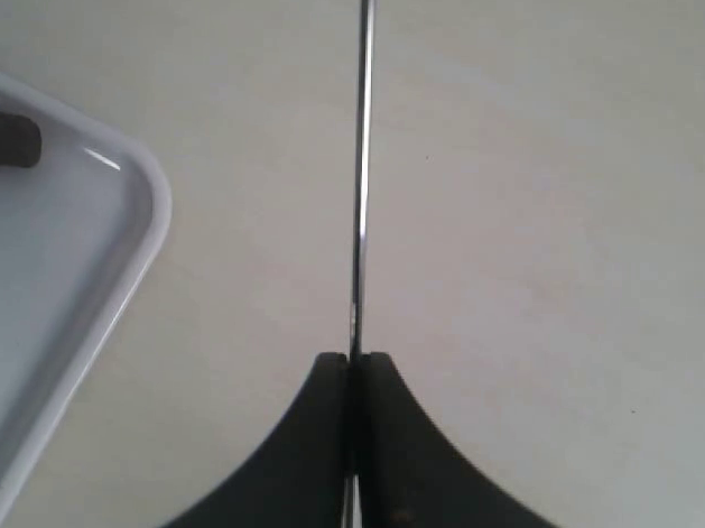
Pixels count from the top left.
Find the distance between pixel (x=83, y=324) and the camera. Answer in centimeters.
roughly 19.8 centimeters
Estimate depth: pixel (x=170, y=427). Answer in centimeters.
roughly 19.6 centimeters
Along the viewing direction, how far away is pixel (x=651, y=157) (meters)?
roughly 0.218 meters
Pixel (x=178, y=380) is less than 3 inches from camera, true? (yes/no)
no
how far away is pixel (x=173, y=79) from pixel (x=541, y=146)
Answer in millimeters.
roughly 149 millimeters
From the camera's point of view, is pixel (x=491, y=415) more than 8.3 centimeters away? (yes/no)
yes
